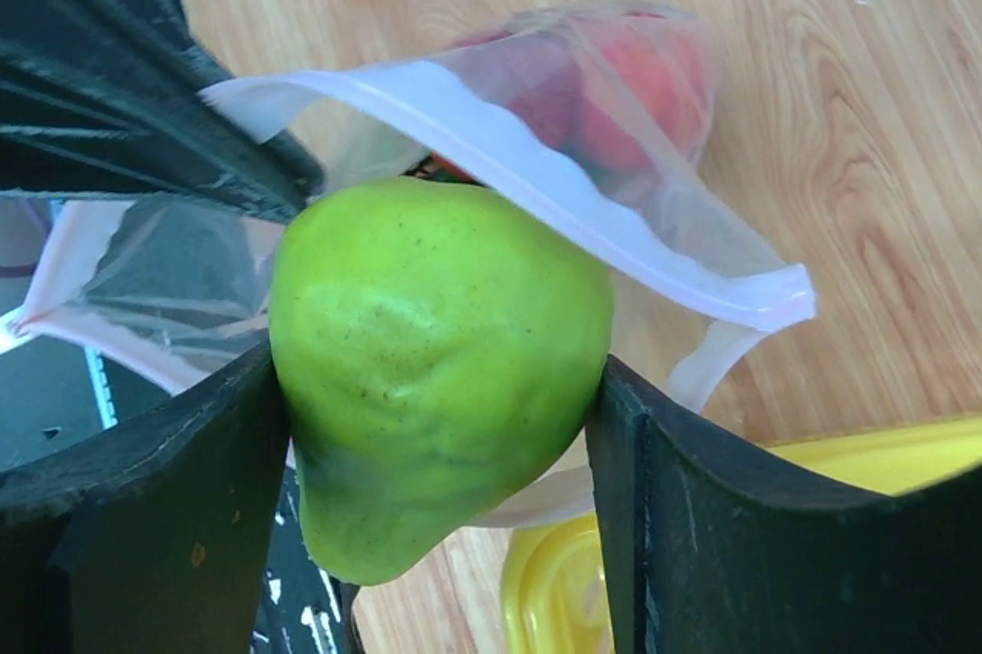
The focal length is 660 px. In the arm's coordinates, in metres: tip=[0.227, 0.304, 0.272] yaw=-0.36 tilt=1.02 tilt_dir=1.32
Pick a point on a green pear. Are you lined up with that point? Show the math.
Green pear: pixel (442, 303)
Where the gripper would land, going straight down: (439, 360)
Gap right in the picture ≈ 0.011 m
Gap up in the picture ≈ 0.008 m
Picture right, in the arm's axes = (cos(yaw), sin(yaw)) = (cos(-0.36), sin(-0.36)) = (0.936, -0.352)
Picture up, in the arm's axes = (-sin(yaw), cos(yaw)) = (0.352, 0.936)
Move = gap right × picture right + gap up × picture up = 0.011 × (0.936, -0.352) + 0.008 × (0.352, 0.936) = (0.013, 0.004) m
New position = tip + move = (0.227, 0.304) + (0.013, 0.004) = (0.240, 0.308) m
Distance to move = √(0.013² + 0.004²) = 0.014 m
Lined up (within 0.02 m)? 0.014 < 0.02, so yes
